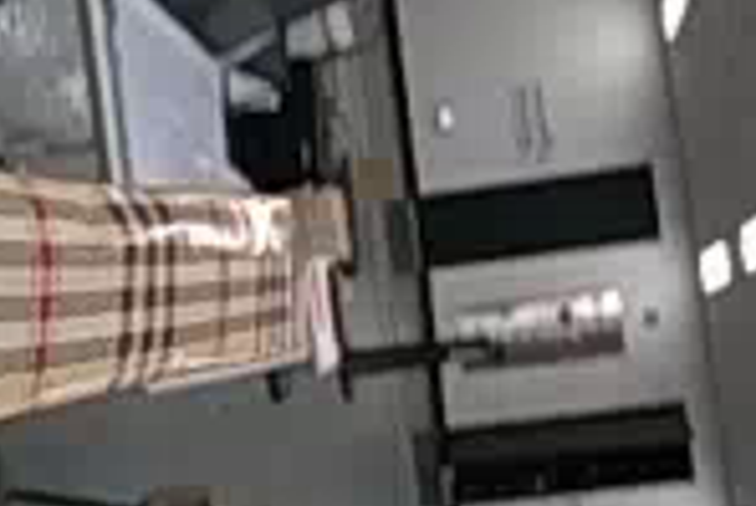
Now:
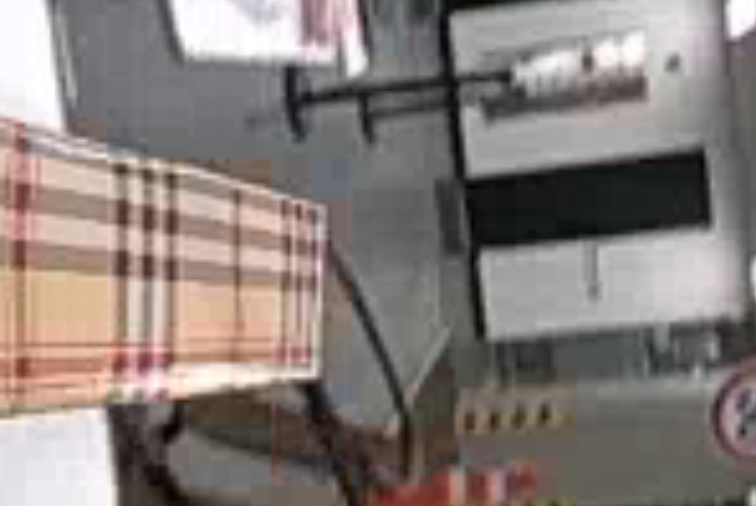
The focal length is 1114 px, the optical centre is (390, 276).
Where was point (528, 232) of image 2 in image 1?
[509, 485]
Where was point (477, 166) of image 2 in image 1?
[456, 418]
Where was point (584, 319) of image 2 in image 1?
out of view
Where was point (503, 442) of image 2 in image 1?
out of view
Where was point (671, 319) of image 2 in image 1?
out of view
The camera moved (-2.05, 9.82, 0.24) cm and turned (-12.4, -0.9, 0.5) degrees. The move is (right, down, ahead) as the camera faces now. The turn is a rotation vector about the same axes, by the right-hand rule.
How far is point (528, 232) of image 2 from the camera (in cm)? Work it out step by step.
In image 1: (509, 485)
Lens distortion: small
Corrected for the turn = (509, 485) rotated by (12.4, 0.9, -0.5) degrees = (525, 241)
Shift in y = 241 - 232 = 9 px, too small to triangulate
Depth ~ 1065.0 cm
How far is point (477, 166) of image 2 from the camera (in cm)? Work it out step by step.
In image 1: (456, 418)
Lens distortion: small
Corrected for the turn = (456, 418) rotated by (12.4, 0.9, -0.5) degrees = (474, 175)
Shift in y = 175 - 166 = 9 px, too small to triangulate
Depth ~ 1064.9 cm
